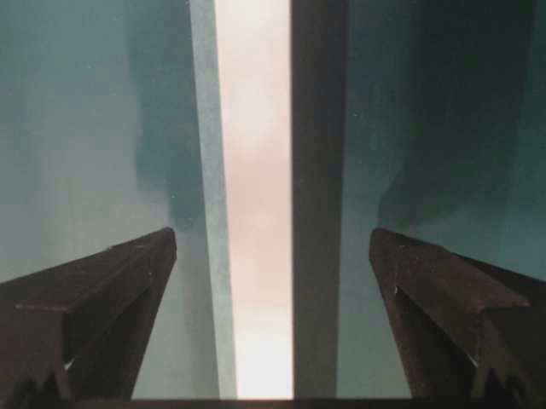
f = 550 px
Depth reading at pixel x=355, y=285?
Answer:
Pixel x=355, y=285 is at a depth of 18.5 centimetres.
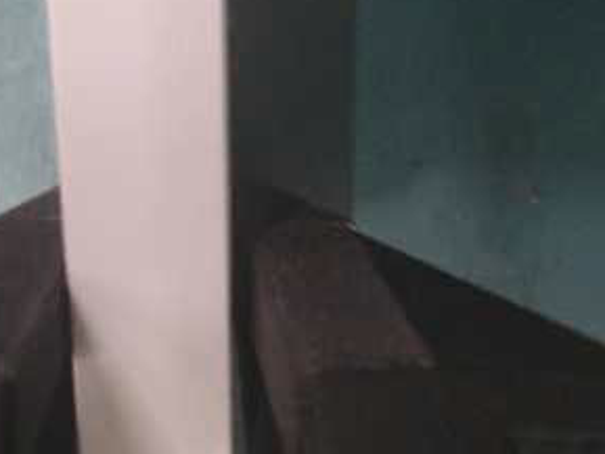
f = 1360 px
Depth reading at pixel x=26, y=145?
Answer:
Pixel x=26, y=145 is at a depth of 16.9 centimetres.
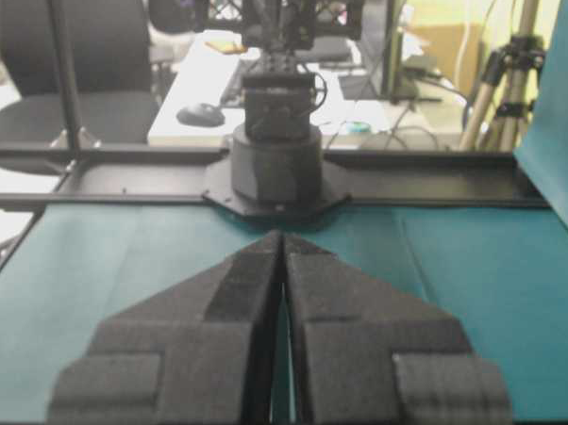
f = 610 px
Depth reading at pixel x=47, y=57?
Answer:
Pixel x=47, y=57 is at a depth of 158.0 centimetres.
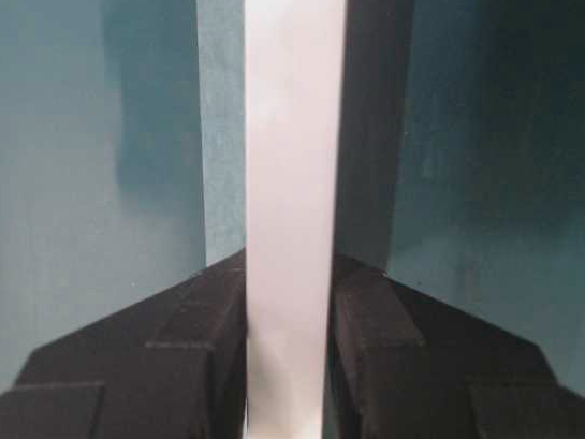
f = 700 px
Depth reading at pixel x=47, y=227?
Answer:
Pixel x=47, y=227 is at a depth of 17.4 centimetres.
